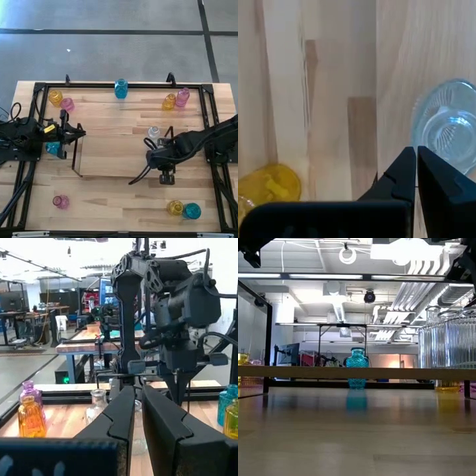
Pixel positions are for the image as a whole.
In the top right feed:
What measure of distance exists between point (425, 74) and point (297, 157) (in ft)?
0.578

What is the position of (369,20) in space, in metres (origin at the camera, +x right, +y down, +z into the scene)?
(0.014, -0.103, 0.227)

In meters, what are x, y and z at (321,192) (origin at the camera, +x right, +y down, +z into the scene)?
(-0.041, 0.088, 0.267)

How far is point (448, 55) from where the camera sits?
17.2 centimetres

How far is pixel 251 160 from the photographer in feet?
0.926

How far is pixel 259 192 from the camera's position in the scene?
0.749ft

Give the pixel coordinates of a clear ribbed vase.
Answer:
(450, 129)

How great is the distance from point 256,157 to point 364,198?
250mm

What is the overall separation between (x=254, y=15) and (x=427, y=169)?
0.852ft

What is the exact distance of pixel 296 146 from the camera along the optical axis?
0.873 feet

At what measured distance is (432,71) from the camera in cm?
17.7

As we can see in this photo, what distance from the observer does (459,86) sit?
0.172 metres

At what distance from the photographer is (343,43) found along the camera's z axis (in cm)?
23.7

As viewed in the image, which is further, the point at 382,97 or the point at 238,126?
the point at 238,126

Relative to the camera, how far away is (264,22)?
0.254 meters

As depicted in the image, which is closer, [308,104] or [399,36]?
[399,36]

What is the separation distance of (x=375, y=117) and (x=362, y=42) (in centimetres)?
8.2

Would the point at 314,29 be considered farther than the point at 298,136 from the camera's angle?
No
